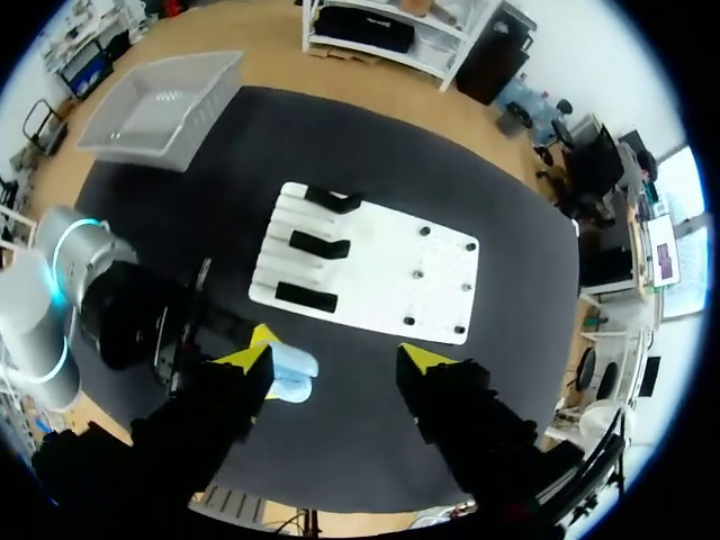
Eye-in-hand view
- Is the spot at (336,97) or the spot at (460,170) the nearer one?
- The spot at (460,170).
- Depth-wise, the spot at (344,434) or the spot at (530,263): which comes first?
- The spot at (344,434).
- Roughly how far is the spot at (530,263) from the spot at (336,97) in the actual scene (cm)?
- ~144.2 cm.
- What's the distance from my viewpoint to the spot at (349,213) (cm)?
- ~30.3 cm.
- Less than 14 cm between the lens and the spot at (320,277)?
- No.
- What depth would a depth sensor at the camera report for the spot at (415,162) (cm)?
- ~34.0 cm.
